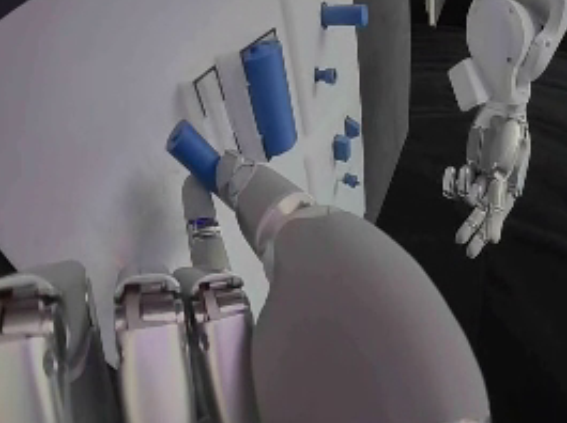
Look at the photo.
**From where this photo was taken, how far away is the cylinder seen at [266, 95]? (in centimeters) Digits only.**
17.4

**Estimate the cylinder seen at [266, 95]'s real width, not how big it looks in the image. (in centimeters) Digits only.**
2.5

